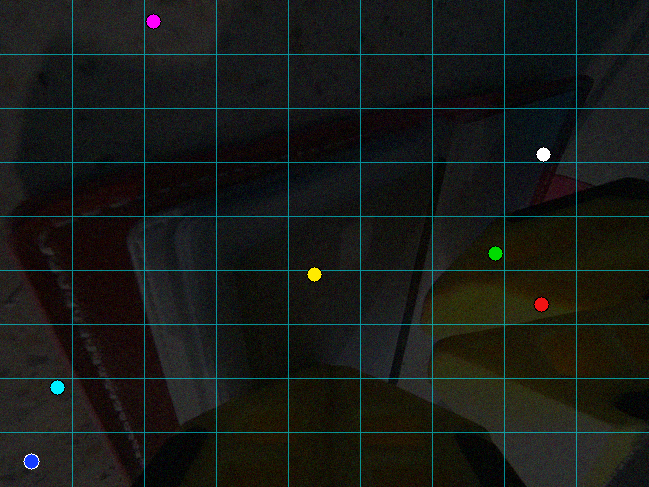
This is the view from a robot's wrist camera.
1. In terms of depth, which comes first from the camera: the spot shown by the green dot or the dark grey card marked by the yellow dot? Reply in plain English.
The dark grey card marked by the yellow dot.
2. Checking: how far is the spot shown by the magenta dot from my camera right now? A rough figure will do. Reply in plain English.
Looks like 5 centimeters.
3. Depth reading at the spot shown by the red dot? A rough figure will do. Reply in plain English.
The depth is 10 centimeters.
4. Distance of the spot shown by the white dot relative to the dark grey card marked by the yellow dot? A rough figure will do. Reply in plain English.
About 11 centimeters apart.
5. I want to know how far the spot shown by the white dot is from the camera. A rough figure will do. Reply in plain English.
It's 14 centimeters away.
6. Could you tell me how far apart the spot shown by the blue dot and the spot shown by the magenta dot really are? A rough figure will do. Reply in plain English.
I get 7 centimeters.
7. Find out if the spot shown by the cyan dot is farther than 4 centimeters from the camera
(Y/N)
Y
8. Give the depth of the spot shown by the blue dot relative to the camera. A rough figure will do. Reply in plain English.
I'd say 7 centimeters.
